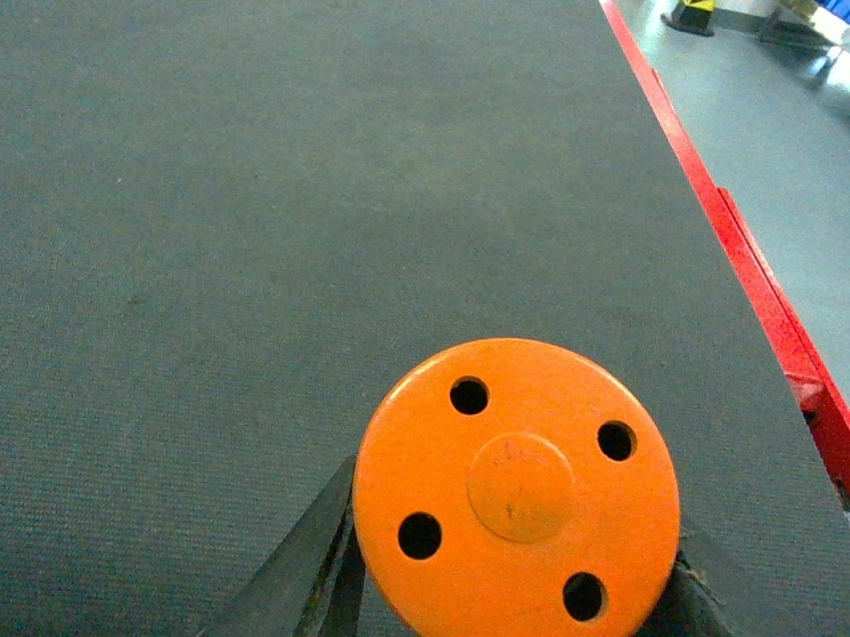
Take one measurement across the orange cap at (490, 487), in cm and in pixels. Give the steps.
True size ≈ 4.4 cm
Edge pixels: (353, 487), (676, 487)
Size in the image = 676 - 353 = 323 px
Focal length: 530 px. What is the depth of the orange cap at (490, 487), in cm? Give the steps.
Distance = focal length * true size / size in the image = 530 * 4.4 / 323 = 7.2 cm
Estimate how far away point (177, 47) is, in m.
0.489
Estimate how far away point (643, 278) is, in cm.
37.1
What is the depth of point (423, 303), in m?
0.316
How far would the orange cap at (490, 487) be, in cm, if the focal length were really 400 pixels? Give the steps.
Distance = focal length * true size / size in the image = 400 * 4.4 / 323 = 5.4 cm
